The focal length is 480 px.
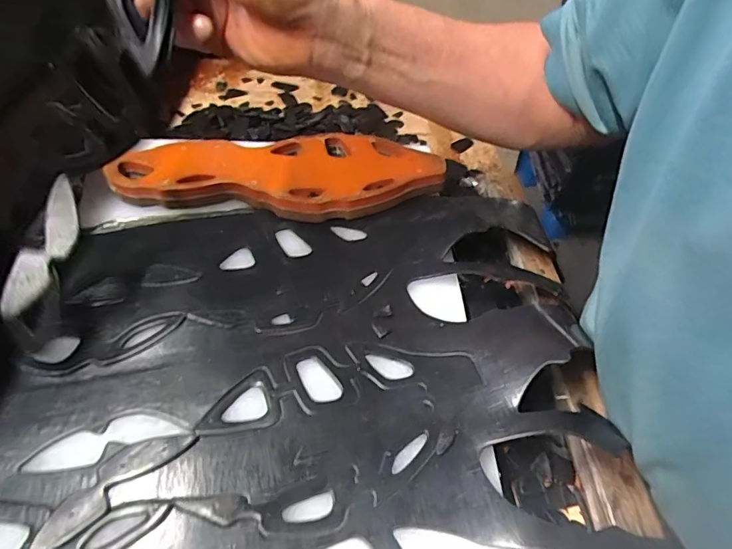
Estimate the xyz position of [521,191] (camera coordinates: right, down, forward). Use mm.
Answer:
(165, -89, 514)

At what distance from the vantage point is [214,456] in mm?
290

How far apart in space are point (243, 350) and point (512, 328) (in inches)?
7.47

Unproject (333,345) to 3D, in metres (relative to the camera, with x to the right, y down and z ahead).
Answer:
(-0.023, 0.051, 0.347)

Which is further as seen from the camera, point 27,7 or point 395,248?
point 395,248

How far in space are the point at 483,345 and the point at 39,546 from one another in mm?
280

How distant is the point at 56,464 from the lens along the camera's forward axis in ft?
0.93

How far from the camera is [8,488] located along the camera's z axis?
0.27 metres

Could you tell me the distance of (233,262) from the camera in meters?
0.40

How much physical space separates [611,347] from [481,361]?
0.08 m

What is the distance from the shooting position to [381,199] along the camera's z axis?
0.44 metres

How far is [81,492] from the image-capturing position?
0.887ft

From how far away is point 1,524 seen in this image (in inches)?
10.29

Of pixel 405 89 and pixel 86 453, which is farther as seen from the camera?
pixel 405 89

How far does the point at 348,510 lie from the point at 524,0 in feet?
5.62

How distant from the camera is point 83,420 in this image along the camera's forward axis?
0.992 feet

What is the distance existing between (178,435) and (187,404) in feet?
0.07

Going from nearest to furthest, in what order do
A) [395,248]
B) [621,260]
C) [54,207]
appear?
[621,260]
[54,207]
[395,248]

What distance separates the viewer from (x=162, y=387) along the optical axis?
1.054 feet

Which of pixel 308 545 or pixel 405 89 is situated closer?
pixel 308 545

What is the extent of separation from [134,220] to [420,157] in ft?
0.89

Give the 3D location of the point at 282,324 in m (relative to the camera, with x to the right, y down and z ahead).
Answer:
(-0.062, 0.037, 0.359)

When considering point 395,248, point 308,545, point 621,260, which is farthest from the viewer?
point 395,248
